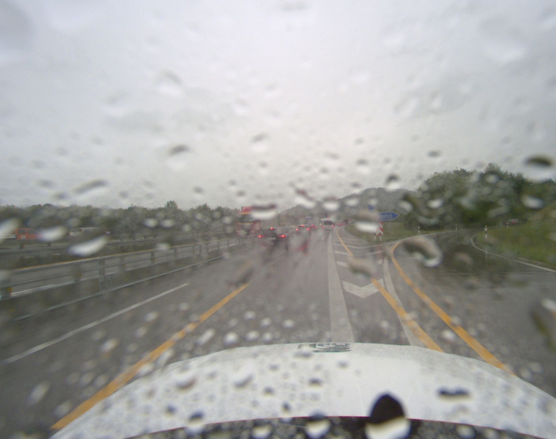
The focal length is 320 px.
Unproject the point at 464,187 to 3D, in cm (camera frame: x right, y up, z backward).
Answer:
(3857, 652, -6178)

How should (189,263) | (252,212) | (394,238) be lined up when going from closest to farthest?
(189,263) < (394,238) < (252,212)

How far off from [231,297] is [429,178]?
2511 inches

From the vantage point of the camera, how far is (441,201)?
58.9 metres

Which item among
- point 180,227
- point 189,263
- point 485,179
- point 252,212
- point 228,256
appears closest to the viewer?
point 180,227

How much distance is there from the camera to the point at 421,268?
85.0 feet

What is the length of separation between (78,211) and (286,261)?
182ft

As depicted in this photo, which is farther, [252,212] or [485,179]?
[485,179]

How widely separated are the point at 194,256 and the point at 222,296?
671cm

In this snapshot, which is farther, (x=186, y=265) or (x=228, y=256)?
(x=228, y=256)

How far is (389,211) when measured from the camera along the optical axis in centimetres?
3538

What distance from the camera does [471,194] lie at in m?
61.0

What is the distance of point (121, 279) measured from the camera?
28.8 feet

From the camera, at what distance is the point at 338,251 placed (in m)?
28.3

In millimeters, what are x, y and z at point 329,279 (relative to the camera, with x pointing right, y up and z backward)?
(1454, -1619, -8658)

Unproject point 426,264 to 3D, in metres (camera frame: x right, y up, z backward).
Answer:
(12.62, -3.77, -25.76)

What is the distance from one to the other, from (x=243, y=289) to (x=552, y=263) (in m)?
10.7

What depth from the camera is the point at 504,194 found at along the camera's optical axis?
68932mm

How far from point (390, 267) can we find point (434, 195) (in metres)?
39.6

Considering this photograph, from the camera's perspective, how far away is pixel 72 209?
58980 mm

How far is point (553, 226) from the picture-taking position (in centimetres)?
1980

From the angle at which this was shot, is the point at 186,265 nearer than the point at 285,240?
Yes

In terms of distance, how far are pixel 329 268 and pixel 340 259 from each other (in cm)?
1783
